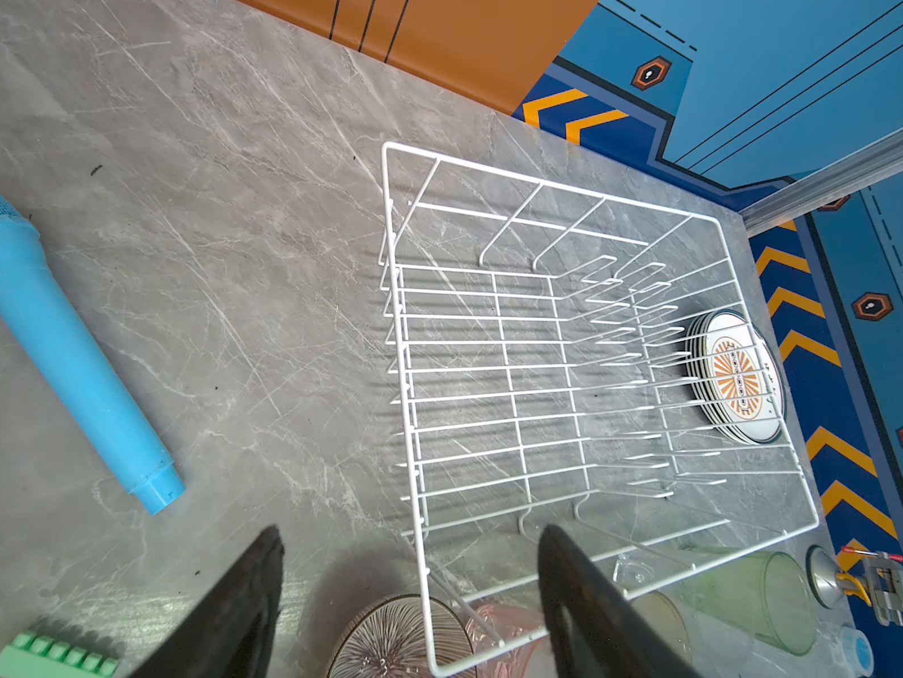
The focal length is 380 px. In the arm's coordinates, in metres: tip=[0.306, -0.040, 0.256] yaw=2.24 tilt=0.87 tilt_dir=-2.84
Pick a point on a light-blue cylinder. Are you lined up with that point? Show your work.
Light-blue cylinder: at (54, 346)
Spot straight below the gripper: (290, 498)
Error right in the picture ~ -0.159 m
Error up in the picture ~ 0.091 m
Picture right, in the arm's axes = (cos(yaw), sin(yaw)) = (cos(2.24), sin(2.24)) = (-0.620, 0.784)
Picture up, in the arm's axes = (-sin(yaw), cos(yaw)) = (-0.784, -0.620)
Move = error right * picture right + error up * picture up = -0.159 * (-0.620, 0.784) + 0.091 * (-0.784, -0.620) = (0.027, -0.181) m
New position = tip + move = (0.306, -0.040) + (0.027, -0.181) = (0.333, -0.221) m
Length of the move = sqrt(0.027**2 + (-0.181)**2) = 0.183 m
Lined up (within 0.02 m)? 0.183 >= 0.02, so no
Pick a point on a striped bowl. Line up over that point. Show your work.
Striped bowl: at (399, 640)
Spot straight below the gripper: (290, 498)
Error right in the picture ~ 0.095 m
Error up in the picture ~ -0.103 m
Picture right, in the arm's axes = (cos(yaw), sin(yaw)) = (cos(2.24), sin(2.24)) = (-0.620, 0.784)
Picture up, in the arm's axes = (-sin(yaw), cos(yaw)) = (-0.784, -0.620)
Move = error right * picture right + error up * picture up = 0.095 * (-0.620, 0.784) + (-0.103) * (-0.784, -0.620) = (0.022, 0.138) m
New position = tip + move = (0.306, -0.040) + (0.022, 0.138) = (0.328, 0.098) m
Length of the move = sqrt(0.022**2 + 0.138**2) = 0.140 m
Lined up to begin with (within 0.02 m)? 0.140 >= 0.02, so no
